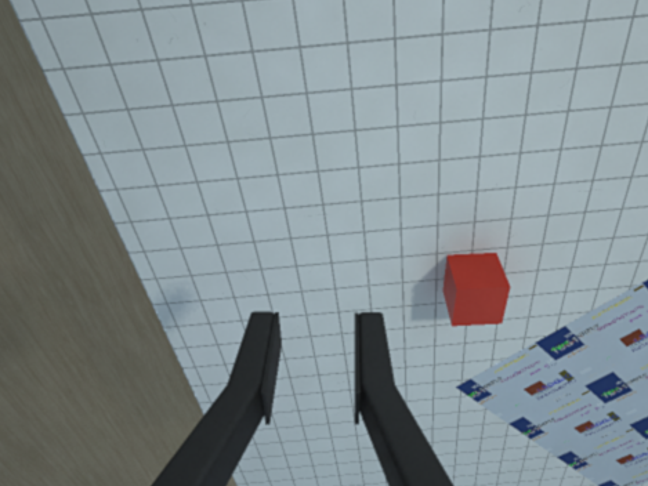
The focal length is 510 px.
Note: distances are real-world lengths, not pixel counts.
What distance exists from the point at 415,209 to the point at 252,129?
108mm

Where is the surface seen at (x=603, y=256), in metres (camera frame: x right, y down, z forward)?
(0.190, 0.009, 0.333)

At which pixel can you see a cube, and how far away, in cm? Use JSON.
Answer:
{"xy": [475, 289], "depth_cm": 30.6}

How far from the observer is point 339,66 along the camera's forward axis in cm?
25.7

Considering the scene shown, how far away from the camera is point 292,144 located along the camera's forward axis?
0.932 ft

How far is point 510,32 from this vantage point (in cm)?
24.5

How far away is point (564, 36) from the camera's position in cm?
24.5

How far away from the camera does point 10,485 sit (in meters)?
2.194

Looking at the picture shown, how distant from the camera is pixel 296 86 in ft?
0.865

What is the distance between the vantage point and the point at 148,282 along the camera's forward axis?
0.349 m

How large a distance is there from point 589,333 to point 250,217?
273 mm

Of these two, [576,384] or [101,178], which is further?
[576,384]

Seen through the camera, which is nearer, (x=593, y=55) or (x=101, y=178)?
(x=593, y=55)

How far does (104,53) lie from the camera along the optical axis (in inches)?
10.06

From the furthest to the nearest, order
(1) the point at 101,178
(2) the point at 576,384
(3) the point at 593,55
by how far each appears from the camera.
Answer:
(2) the point at 576,384 > (1) the point at 101,178 > (3) the point at 593,55

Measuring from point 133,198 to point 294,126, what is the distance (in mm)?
107

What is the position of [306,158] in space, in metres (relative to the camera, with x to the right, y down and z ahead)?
(-0.010, -0.048, 0.289)

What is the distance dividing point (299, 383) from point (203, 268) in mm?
137
